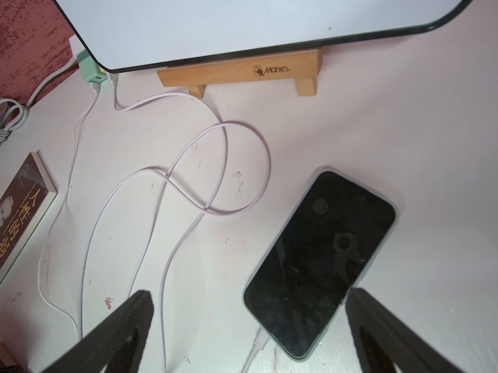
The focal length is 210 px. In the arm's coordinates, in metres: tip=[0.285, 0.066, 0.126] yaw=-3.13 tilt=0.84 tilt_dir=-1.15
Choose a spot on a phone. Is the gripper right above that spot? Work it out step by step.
Phone: at (340, 223)
Going straight down, the gripper lands at: (296, 277)
Offset right in the picture: about 0.042 m
Offset up in the picture: about 0.044 m
Picture right, in the arm's axes = (cos(yaw), sin(yaw)) = (cos(-3.13), sin(-3.13)) = (-1.000, -0.012)
Picture up, in the arm's axes = (-sin(yaw), cos(yaw)) = (0.012, -1.000)
Move = offset right * picture right + offset up * picture up = 0.042 * (-1.000, -0.012) + 0.044 * (0.012, -1.000) = (-0.041, -0.045) m
New position = tip + move = (0.285, 0.066) + (-0.041, -0.045) = (0.244, 0.021) m
Length of the move = sqrt((-0.041)^2 + (-0.045)^2) = 0.061 m
Lined up (within 0.02 m)? 0.061 >= 0.02, so no
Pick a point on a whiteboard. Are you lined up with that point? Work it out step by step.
Whiteboard: at (133, 34)
Going straight down, the gripper lands at: (296, 277)
Offset right in the picture: about -0.166 m
Offset up in the picture: about 0.257 m
Picture right, in the arm's axes = (cos(yaw), sin(yaw)) = (cos(-3.13), sin(-3.13)) = (-1.000, -0.012)
Picture up, in the arm's axes = (-sin(yaw), cos(yaw)) = (0.012, -1.000)
Move = offset right * picture right + offset up * picture up = -0.166 * (-1.000, -0.012) + 0.257 * (0.012, -1.000) = (0.169, -0.255) m
New position = tip + move = (0.285, 0.066) + (0.169, -0.255) = (0.454, -0.189) m
Length of the move = sqrt(0.169^2 + (-0.255)^2) = 0.306 m
Lined up (within 0.02 m)? 0.306 >= 0.02, so no
